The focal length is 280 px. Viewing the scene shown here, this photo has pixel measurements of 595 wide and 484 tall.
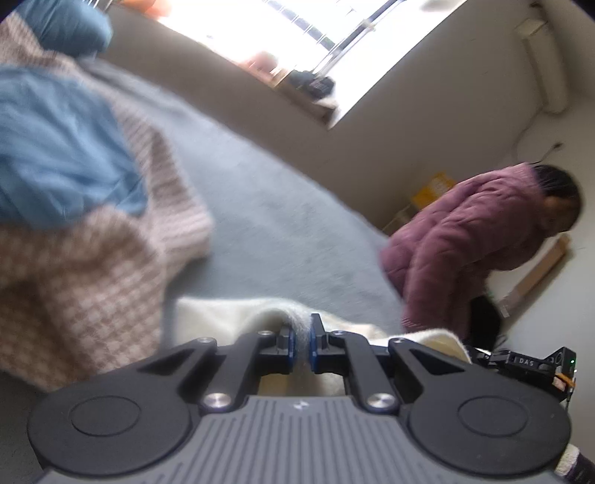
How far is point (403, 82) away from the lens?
4.020 feet

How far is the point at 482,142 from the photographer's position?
152.0cm

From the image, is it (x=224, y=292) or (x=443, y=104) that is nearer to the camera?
(x=224, y=292)

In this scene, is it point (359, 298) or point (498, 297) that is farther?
point (498, 297)

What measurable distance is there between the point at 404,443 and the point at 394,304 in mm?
631

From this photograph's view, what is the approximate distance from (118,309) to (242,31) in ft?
6.337

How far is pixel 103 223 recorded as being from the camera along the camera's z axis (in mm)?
170

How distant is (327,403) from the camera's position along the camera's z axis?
6.1cm

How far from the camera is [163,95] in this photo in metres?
0.563

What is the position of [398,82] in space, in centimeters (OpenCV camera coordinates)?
(52.9, -92.5, 122.1)

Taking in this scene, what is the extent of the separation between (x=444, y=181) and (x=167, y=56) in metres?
1.688

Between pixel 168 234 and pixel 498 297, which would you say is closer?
pixel 168 234

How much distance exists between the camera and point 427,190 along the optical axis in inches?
62.80

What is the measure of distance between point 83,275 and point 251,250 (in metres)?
0.257

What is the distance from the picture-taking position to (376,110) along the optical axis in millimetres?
1316

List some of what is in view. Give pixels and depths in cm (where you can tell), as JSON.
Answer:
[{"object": "pink-and-white checked cloth", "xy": [86, 282], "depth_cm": 14.8}, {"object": "bright window", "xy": [297, 33]}, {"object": "light blue garment", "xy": [63, 148]}, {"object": "grey-blue bed cover", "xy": [268, 208], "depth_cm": 52.0}, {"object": "cream fleece garment", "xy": [222, 312]}, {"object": "quilted plum jacket", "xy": [464, 245], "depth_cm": 54.7}]

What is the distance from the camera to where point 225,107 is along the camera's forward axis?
1166 millimetres

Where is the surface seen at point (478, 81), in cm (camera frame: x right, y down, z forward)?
(114.2, -110.4, 124.2)
